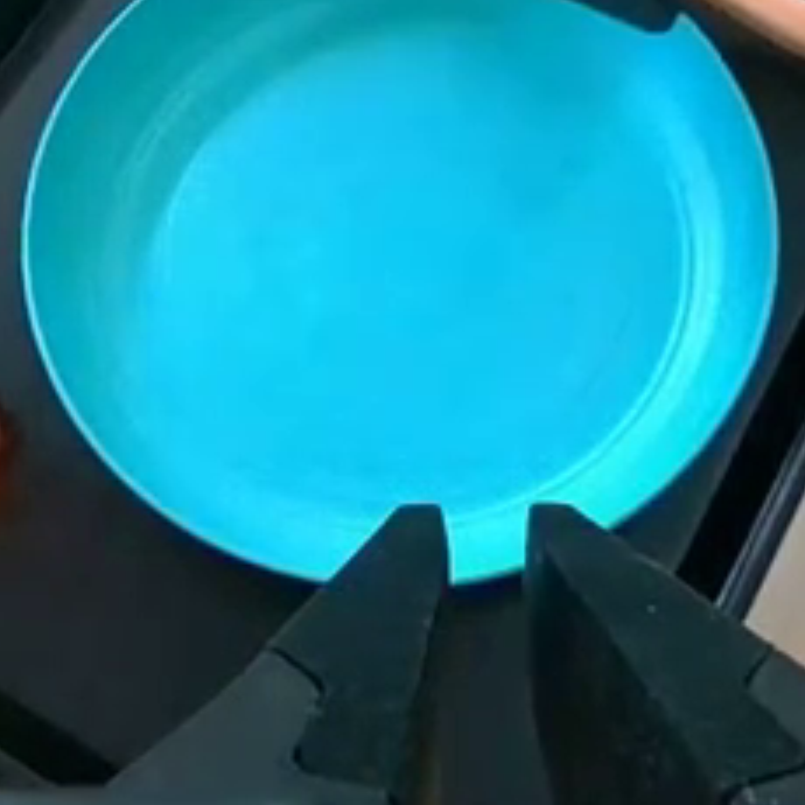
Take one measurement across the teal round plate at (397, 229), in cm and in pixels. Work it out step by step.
True size ≈ 25.3 cm
Edges: (77, 67), (709, 434)
Size in pixels = √((709 - 77)² + (434 - 67)²) = 731 px
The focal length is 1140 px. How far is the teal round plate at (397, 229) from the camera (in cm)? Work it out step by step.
Distance = focal length · true size / size in pixels = 1140 · 25.3 / 731 = 39.5 cm
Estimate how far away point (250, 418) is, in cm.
38.9
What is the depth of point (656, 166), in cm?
41.1
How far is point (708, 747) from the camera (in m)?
0.063
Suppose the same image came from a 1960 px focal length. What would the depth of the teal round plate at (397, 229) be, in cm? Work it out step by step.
Distance = focal length · true size / size in pixels = 1960 · 25.3 / 731 = 67.8 cm
